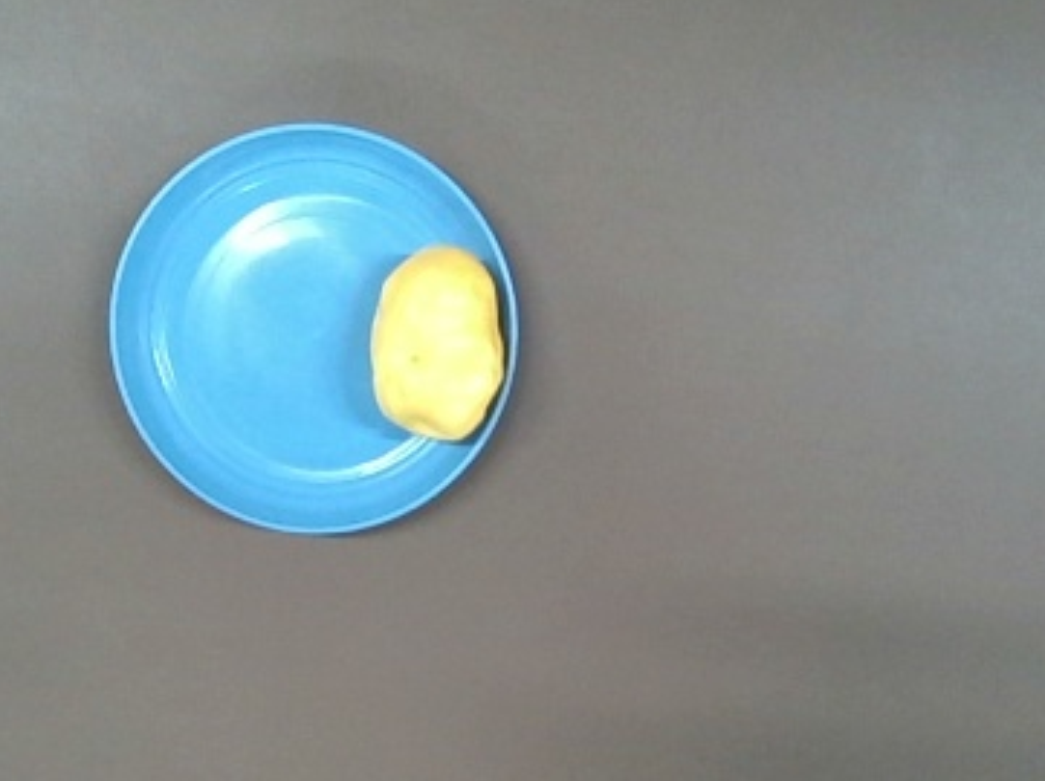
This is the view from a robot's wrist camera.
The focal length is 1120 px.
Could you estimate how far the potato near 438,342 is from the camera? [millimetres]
521 mm
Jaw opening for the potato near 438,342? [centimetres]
6.3 cm
